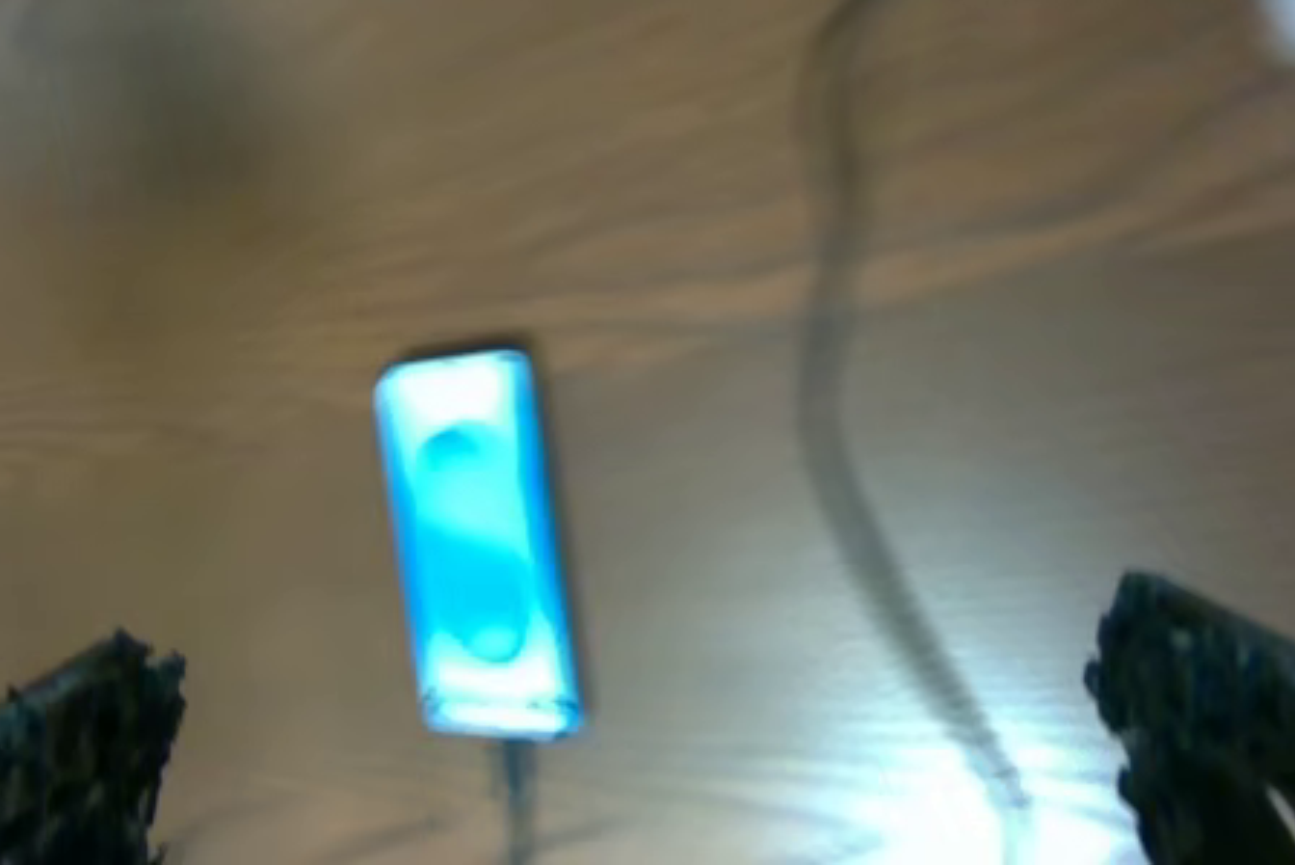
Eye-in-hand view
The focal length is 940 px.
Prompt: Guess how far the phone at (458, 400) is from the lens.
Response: Roughly 39.1 centimeters.

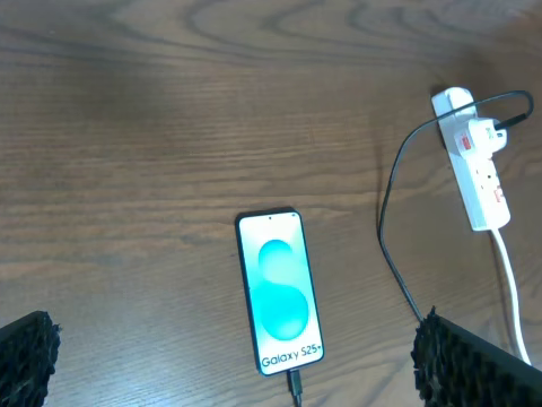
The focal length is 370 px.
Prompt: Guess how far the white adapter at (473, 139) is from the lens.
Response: Roughly 47.4 centimeters.

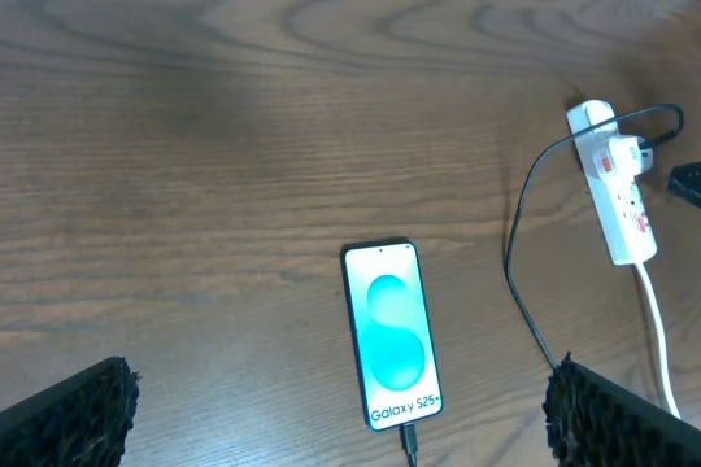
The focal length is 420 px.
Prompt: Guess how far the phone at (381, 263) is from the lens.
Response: Roughly 38.3 centimeters.

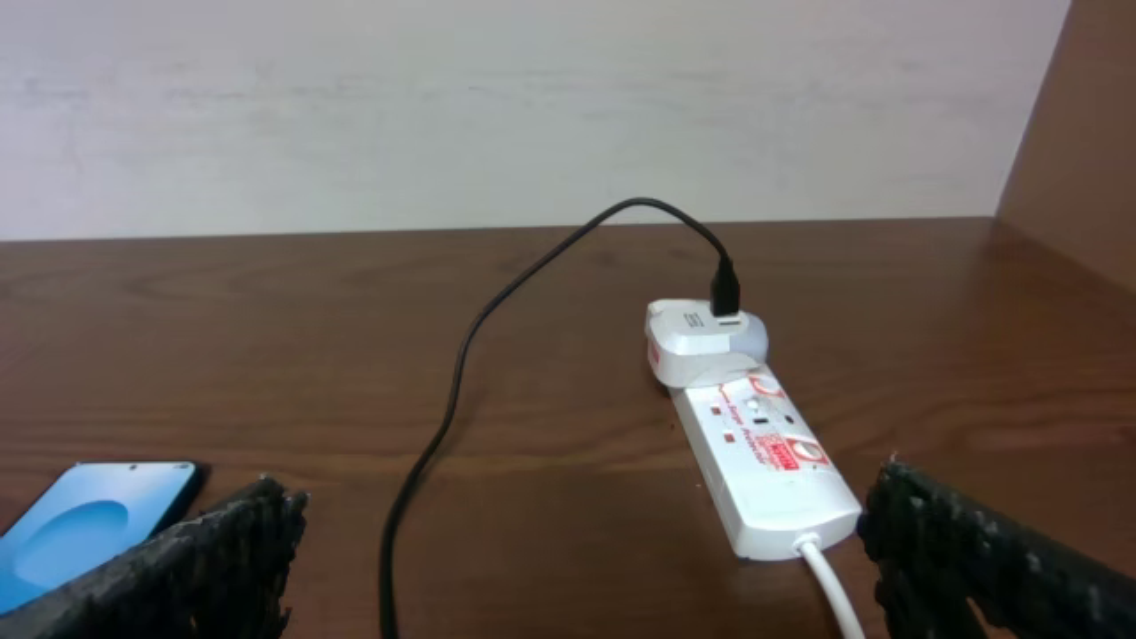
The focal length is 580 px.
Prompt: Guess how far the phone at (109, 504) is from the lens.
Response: Roughly 29.1 centimeters.

